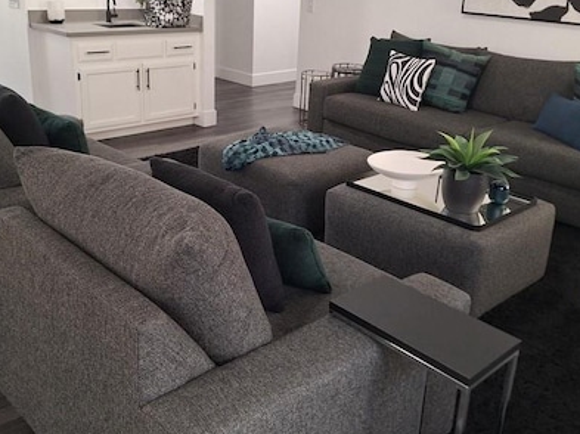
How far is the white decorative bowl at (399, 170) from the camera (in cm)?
308.6
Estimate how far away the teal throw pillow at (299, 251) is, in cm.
187.2
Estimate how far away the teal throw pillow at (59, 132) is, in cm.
248.7
